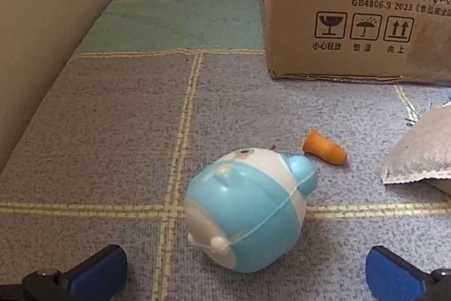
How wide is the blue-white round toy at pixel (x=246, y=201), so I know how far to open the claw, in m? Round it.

0.04 meters.

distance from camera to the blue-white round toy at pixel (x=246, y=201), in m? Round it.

0.12 meters.

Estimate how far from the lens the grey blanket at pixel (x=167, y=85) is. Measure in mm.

240 millimeters.

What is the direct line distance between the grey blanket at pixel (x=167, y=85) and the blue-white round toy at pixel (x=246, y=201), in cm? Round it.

15 centimeters.

